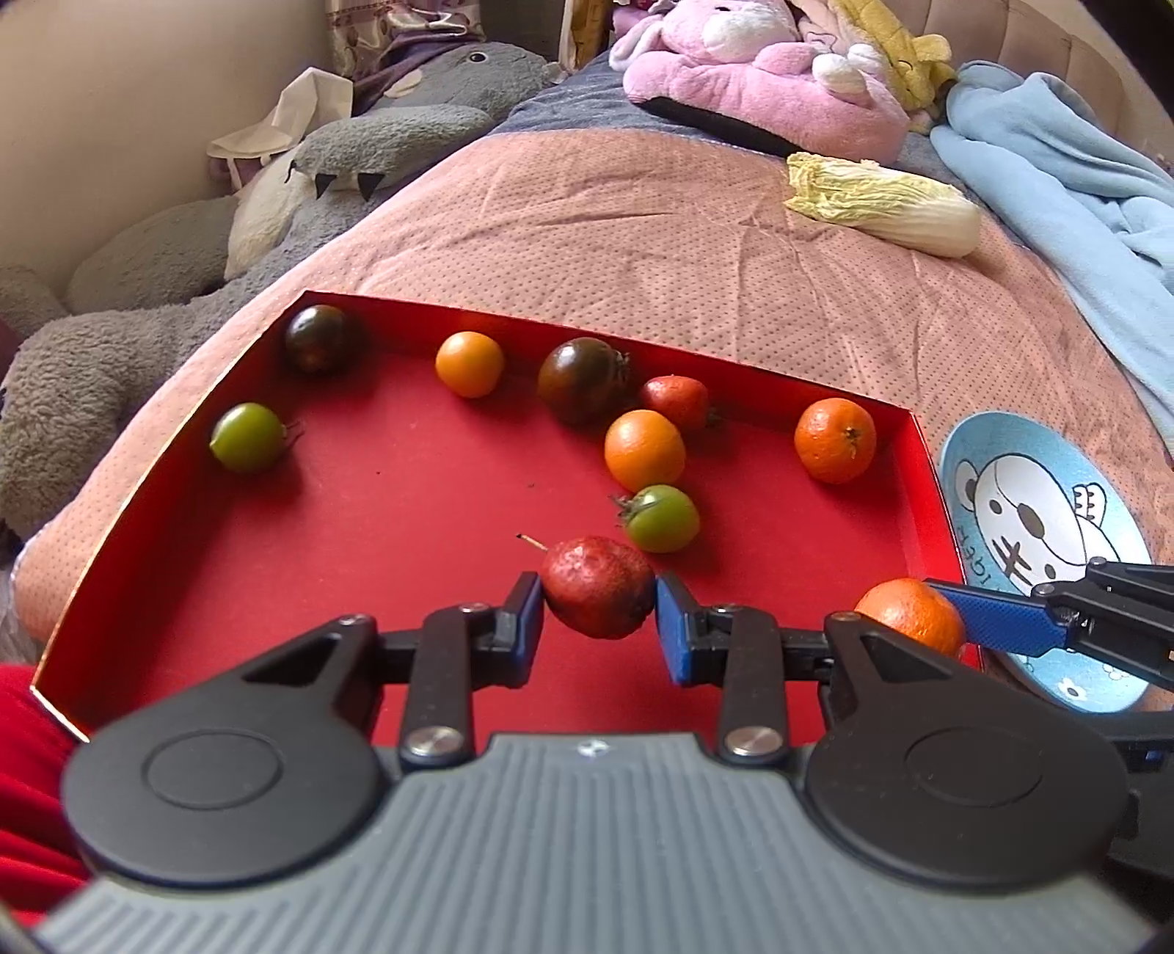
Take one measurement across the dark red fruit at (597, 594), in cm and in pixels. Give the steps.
True span: about 3.0 cm
Opposite edges: (597, 536), (597, 638)
Apparent span = 638 - 536 = 102 px
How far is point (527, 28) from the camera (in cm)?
118.6
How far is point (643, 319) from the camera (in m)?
0.32
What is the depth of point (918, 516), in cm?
23.5
